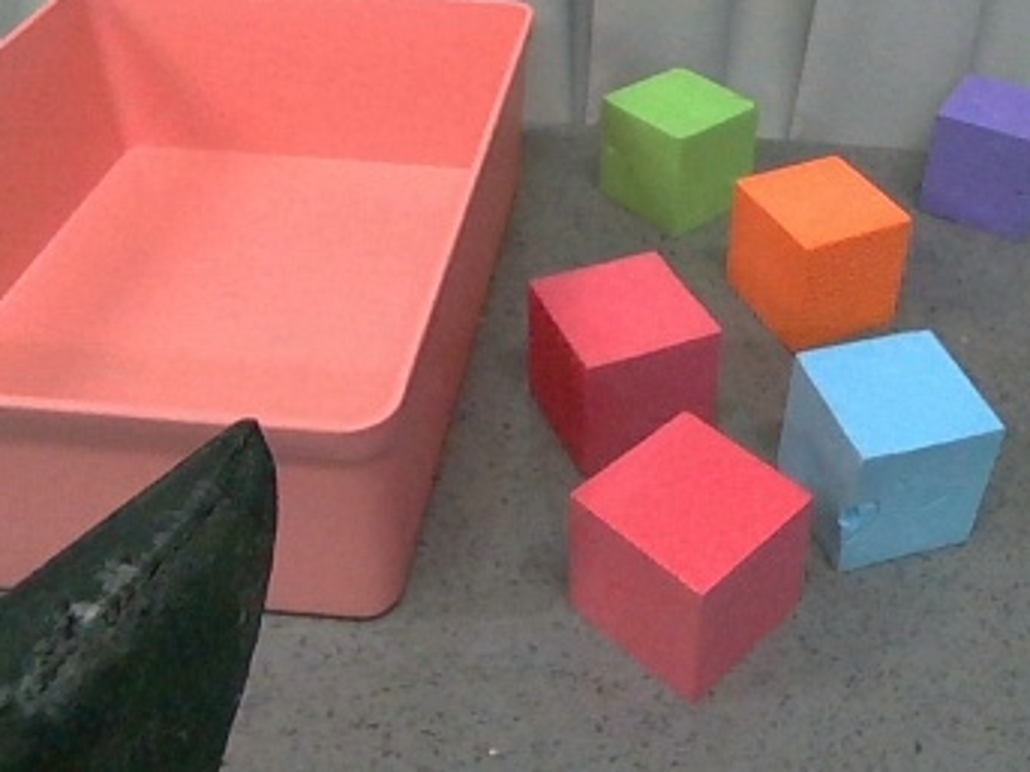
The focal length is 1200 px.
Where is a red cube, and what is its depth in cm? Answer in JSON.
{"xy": [689, 530], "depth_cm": 38.6}
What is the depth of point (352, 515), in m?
0.380
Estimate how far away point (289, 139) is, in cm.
67.7
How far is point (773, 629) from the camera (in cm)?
42.5
